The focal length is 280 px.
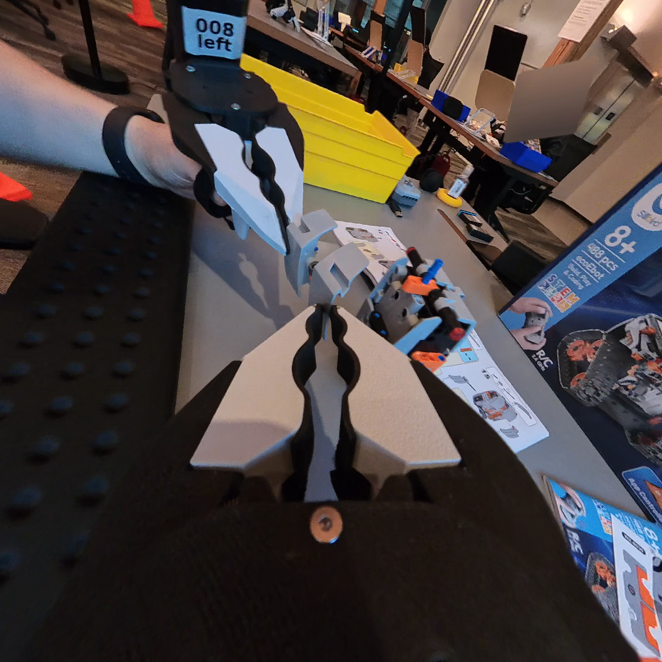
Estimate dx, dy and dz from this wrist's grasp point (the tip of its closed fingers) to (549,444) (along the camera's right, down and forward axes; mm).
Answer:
(225, 129, 131)

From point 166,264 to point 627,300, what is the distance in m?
0.45

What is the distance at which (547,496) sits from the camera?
24.2cm

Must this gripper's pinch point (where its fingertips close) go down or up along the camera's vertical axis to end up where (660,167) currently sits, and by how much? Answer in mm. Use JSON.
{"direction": "up", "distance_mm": 145}

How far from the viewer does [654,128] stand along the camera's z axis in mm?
4957

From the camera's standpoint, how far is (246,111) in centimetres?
19.6

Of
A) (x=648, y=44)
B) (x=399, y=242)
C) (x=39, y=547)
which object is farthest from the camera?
(x=648, y=44)

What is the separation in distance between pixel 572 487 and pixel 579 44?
12.648 ft

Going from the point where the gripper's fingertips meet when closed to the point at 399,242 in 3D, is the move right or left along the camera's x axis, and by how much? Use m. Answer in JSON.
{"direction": "right", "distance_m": 0.113}

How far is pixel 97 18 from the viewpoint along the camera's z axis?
2908mm

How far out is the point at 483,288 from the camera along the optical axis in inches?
18.30

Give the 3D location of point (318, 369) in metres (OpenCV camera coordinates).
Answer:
(-0.011, 0.033, 0.243)

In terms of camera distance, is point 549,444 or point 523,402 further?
point 523,402

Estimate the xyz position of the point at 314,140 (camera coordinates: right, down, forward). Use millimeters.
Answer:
(-25, -288, 421)

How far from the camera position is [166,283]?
0.718 ft

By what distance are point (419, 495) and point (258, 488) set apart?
0.03 metres

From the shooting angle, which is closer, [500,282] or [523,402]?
[523,402]

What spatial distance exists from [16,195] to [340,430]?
5.134 ft

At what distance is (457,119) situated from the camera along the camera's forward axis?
2340 millimetres

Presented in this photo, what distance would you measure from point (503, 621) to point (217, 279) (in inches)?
10.96

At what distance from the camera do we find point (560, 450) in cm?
28.4

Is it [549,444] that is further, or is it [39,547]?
[549,444]

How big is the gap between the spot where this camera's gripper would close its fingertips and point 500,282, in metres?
0.48

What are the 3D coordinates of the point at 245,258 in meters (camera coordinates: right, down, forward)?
(-0.092, -0.078, 0.301)

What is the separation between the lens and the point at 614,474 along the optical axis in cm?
28.9

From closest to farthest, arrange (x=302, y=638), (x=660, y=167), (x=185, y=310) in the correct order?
1. (x=302, y=638)
2. (x=185, y=310)
3. (x=660, y=167)

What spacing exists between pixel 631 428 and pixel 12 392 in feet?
1.60
